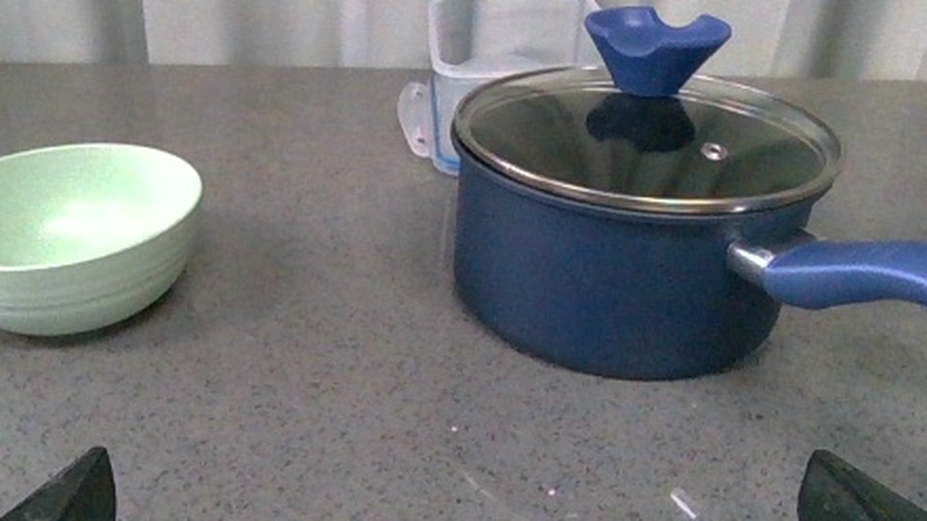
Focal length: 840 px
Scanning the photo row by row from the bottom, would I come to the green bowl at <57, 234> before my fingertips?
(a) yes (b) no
b
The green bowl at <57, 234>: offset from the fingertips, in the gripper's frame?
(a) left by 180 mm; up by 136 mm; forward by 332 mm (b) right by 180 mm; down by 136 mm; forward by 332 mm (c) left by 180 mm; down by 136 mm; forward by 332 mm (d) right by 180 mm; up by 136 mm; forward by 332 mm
c
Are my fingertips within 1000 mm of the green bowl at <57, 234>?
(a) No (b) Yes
b
